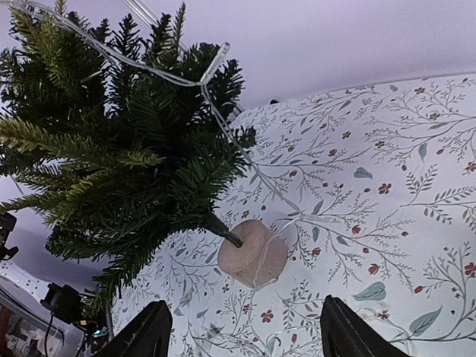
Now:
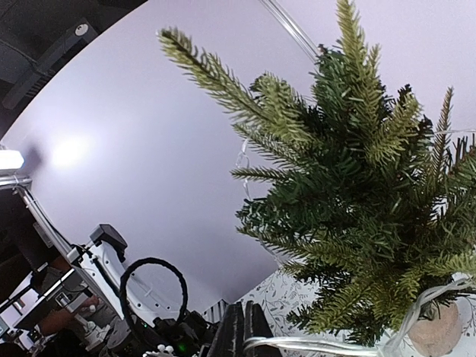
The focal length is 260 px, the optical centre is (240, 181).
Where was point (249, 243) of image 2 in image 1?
hidden
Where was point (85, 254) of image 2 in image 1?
out of view
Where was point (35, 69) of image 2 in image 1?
out of view
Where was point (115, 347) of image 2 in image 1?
moved
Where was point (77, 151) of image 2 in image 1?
out of view
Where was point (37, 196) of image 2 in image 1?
out of view
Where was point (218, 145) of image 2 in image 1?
hidden
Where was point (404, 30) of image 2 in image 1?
out of view
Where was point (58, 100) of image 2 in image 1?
out of view
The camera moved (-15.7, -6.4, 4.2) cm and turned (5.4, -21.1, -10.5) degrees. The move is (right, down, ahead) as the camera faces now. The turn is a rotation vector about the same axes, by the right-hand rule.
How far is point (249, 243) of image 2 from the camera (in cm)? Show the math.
Same point in image 1: hidden, so can't triangulate
Depth ~ 78.8 cm
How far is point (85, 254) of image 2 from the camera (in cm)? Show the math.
Same point in image 1: out of view, so can't triangulate
Depth ~ 38.2 cm
